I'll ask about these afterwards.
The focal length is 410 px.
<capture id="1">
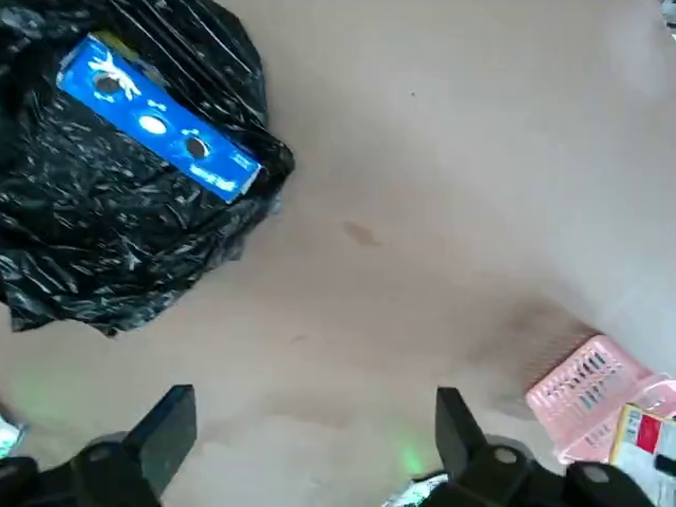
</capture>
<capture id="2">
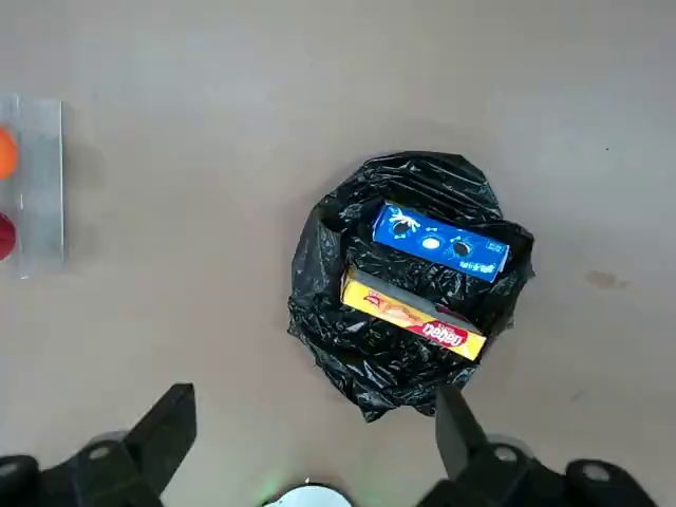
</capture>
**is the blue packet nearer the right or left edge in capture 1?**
left

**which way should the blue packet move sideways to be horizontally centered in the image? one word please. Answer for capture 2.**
left

